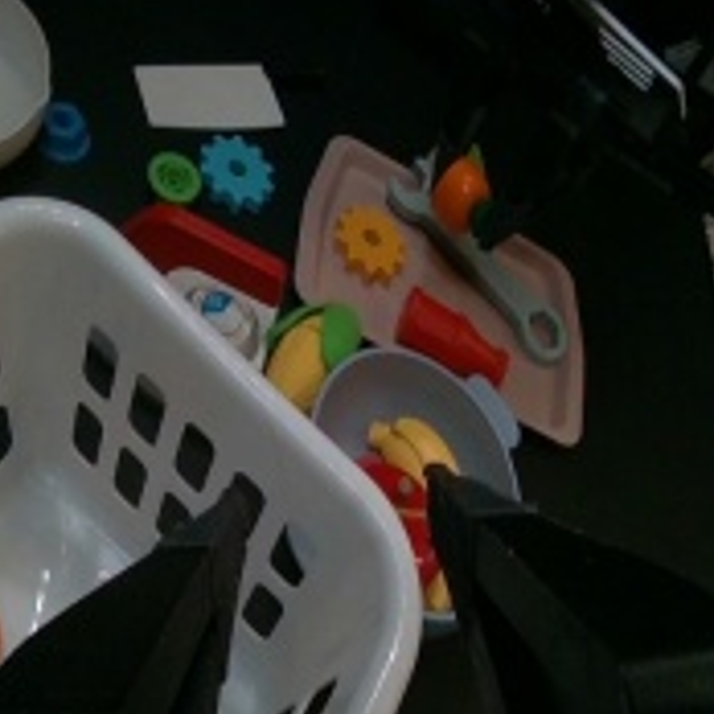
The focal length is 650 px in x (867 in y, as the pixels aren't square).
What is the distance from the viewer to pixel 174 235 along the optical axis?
16.93 inches

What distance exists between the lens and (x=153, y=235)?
1.398 feet

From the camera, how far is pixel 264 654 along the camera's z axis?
319 mm

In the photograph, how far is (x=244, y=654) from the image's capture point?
321 millimetres

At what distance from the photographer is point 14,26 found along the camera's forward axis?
18.09 inches

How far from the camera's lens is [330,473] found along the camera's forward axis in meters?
0.26

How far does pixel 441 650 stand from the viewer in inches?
14.74

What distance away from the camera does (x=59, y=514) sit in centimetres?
33.3
